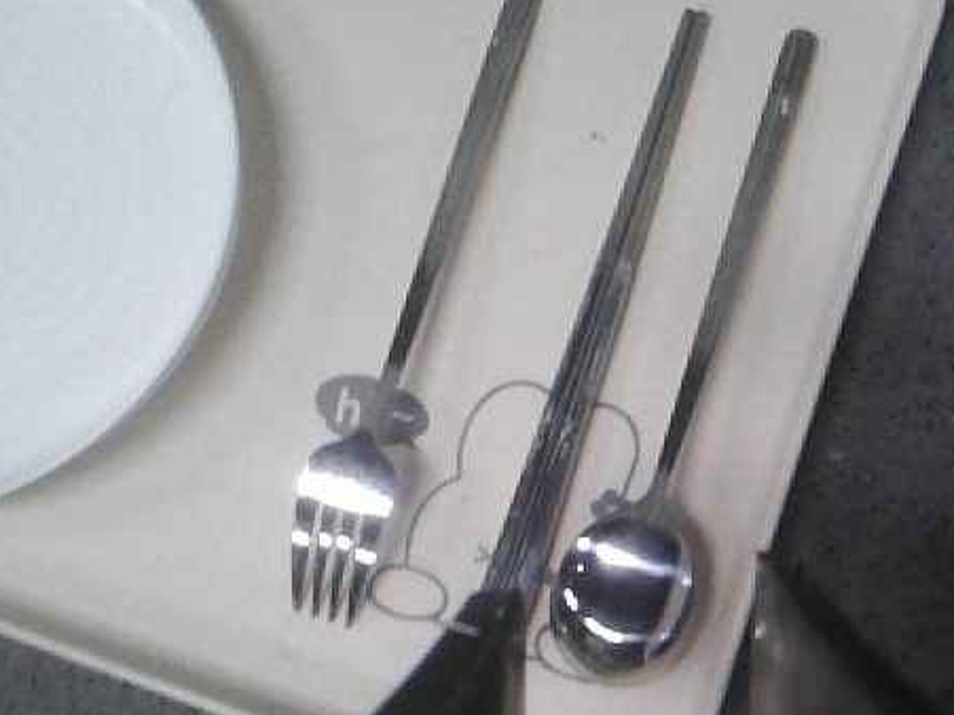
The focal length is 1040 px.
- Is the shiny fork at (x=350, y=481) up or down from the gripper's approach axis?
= down
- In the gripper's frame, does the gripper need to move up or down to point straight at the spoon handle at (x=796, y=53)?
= up
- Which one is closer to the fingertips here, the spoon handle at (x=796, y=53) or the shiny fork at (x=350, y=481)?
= shiny fork
